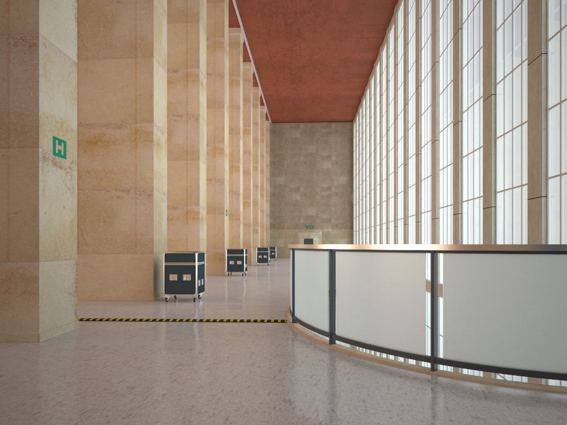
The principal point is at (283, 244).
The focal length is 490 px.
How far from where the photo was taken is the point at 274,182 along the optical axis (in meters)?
62.7

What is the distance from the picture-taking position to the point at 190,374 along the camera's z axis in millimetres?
6662

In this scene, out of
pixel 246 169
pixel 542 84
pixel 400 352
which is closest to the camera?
pixel 400 352

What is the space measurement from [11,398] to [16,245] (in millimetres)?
4093

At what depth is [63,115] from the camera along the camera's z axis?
32.0 ft

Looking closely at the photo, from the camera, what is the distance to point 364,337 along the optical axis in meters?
7.74

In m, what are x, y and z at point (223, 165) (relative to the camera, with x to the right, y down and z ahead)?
(-3.48, -4.61, 28.63)

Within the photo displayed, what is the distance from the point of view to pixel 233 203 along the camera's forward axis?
3523cm

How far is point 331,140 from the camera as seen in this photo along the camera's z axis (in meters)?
62.4

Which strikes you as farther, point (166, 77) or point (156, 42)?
point (166, 77)

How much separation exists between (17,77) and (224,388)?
22.7 ft

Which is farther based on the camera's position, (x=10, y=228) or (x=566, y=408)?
(x=10, y=228)

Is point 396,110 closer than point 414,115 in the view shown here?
No

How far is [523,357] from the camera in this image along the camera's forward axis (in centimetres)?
610

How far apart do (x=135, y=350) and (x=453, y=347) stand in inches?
199

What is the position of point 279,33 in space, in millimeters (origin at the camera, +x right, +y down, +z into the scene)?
(-265, -15564, 36099)

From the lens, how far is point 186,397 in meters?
5.65

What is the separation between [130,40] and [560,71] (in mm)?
12241

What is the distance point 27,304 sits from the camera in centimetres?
887

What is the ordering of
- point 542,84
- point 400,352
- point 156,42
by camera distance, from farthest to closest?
point 156,42 > point 542,84 > point 400,352

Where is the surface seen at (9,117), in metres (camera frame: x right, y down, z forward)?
(-5.00, -2.31, 8.92)

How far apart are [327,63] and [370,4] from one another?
34.2ft

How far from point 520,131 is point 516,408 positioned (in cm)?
1040
